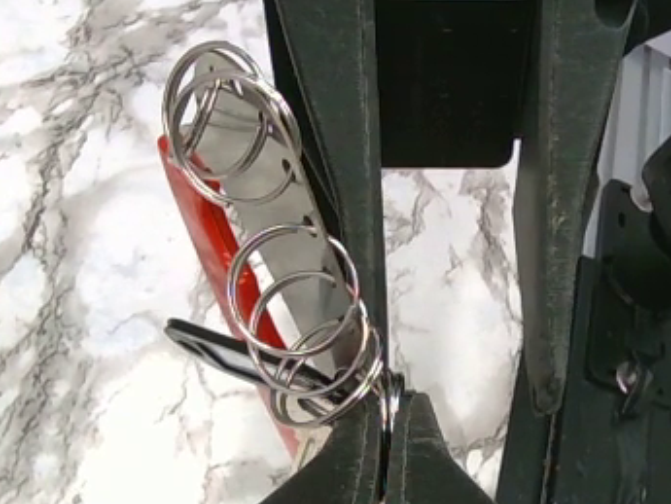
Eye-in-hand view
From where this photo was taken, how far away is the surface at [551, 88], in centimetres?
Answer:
14.6
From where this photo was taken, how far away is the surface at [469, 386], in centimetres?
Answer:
47.5
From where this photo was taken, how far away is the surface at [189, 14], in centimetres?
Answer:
60.1
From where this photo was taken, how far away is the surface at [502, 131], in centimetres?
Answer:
19.6
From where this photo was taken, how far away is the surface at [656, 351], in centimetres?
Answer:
52.3
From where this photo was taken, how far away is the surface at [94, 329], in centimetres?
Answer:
43.5
